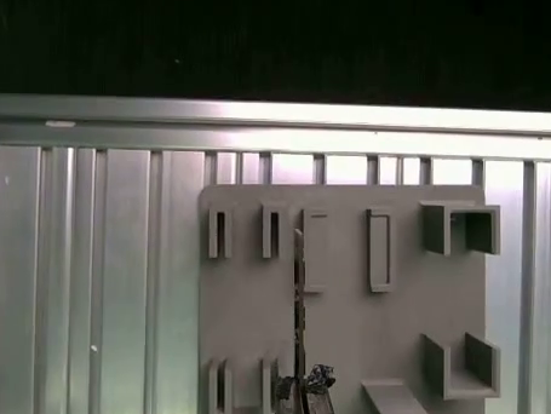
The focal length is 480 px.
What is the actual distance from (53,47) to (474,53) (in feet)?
3.279

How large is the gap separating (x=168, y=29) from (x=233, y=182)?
89.1cm

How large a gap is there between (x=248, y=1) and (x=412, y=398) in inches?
40.17

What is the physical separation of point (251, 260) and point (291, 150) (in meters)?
0.085

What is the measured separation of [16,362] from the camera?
0.343m

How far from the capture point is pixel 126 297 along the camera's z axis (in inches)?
13.59

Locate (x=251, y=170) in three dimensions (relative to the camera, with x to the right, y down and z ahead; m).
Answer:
(-0.018, -0.027, 0.348)

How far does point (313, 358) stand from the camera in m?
0.346

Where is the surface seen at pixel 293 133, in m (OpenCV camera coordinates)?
(0.013, -0.054, 0.350)

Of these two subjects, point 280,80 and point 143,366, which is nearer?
point 143,366

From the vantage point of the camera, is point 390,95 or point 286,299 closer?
point 286,299

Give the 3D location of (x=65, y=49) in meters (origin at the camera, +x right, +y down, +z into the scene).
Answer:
(-0.492, -0.371, 1.106)

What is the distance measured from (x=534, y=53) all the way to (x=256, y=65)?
0.678 m

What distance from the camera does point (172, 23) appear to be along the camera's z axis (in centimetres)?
111.3

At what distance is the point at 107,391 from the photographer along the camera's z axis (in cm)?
34.7

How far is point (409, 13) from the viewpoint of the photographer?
1.141 m

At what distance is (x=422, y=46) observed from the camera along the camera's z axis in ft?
3.745

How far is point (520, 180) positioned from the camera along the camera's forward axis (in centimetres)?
35.9

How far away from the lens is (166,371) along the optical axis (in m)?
0.348

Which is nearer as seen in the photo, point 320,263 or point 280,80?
point 320,263

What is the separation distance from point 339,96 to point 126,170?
2.826ft
